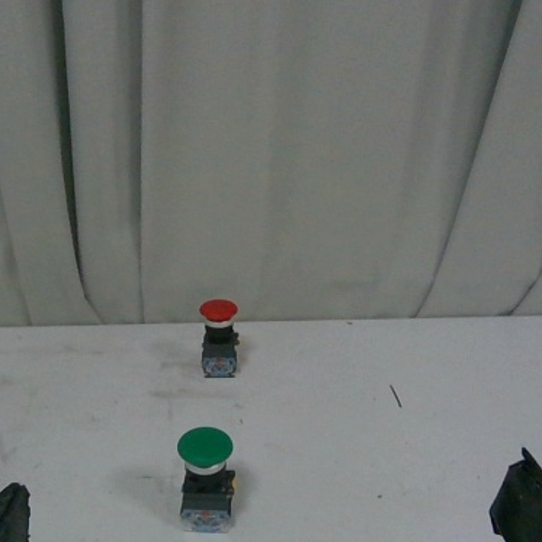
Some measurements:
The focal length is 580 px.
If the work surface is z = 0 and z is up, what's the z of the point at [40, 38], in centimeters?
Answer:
31.3 centimetres
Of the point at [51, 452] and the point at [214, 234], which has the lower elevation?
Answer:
The point at [51, 452]
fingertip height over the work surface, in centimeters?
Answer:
26.2 centimetres
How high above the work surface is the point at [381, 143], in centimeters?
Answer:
21.1 centimetres
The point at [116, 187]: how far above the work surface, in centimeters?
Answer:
17.4 centimetres
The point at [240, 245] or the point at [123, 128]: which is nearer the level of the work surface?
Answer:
The point at [240, 245]
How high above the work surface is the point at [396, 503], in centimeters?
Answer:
0.0 centimetres
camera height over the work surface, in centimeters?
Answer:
33.3 centimetres
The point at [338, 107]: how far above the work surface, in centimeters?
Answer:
24.6 centimetres
